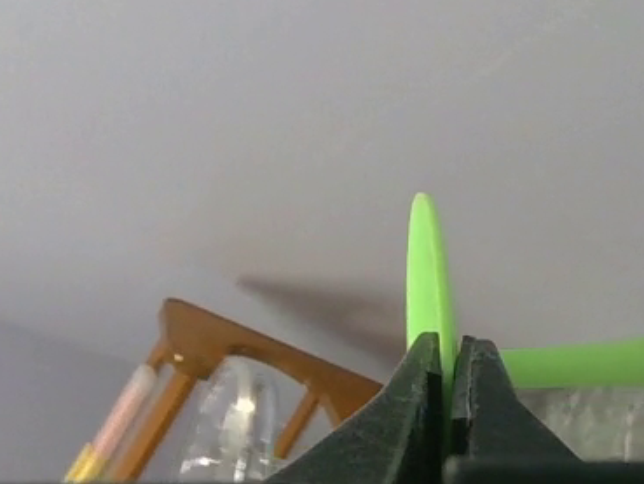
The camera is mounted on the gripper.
Please tell me the depth of the surface at (547, 444) as seen from the camera. (Unit: inches) Return JSON. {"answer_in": 3.4}
How much larger is the depth of the surface at (16, 373) than that of the surface at (459, 236) (inches)? Return JSON. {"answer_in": 14.8}
does the camera sit more than 9.9 in from the surface at (351, 16)
Return JSON. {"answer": true}
